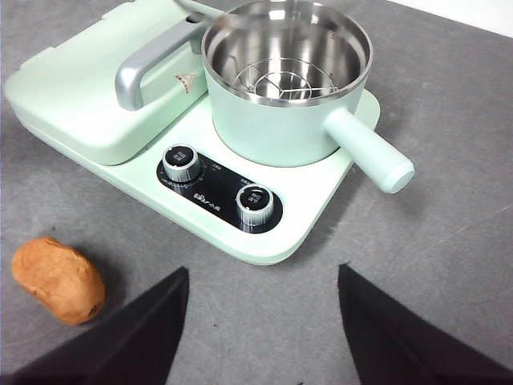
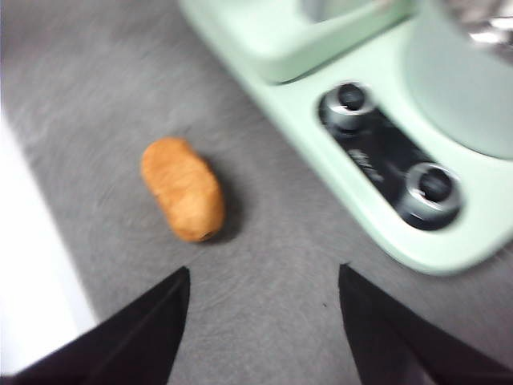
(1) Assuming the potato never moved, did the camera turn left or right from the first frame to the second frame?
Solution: Left
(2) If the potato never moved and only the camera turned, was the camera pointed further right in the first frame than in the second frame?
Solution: Yes
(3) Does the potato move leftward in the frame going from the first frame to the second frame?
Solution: No
